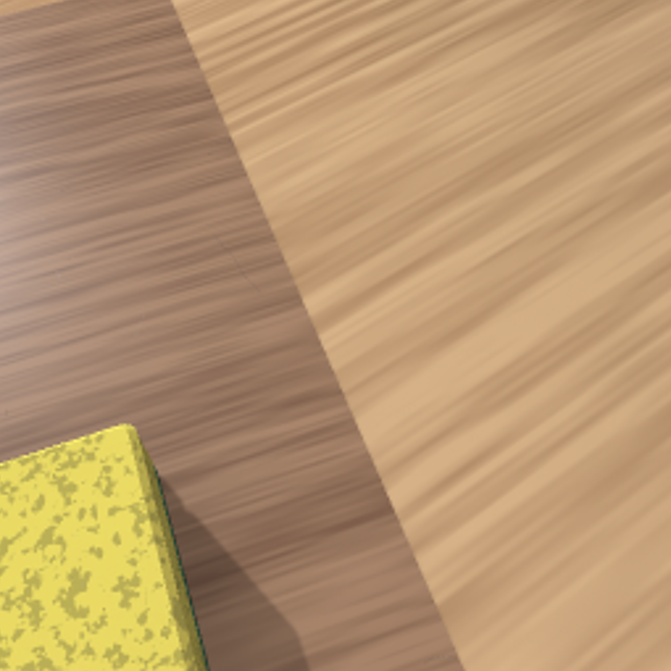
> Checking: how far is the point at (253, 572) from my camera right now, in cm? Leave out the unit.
19.3
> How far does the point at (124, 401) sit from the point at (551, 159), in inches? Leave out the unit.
6.9
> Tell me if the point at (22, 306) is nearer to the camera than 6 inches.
no
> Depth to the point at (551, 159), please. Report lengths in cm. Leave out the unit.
28.2
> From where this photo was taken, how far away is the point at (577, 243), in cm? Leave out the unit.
25.7
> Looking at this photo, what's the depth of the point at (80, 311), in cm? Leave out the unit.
24.6
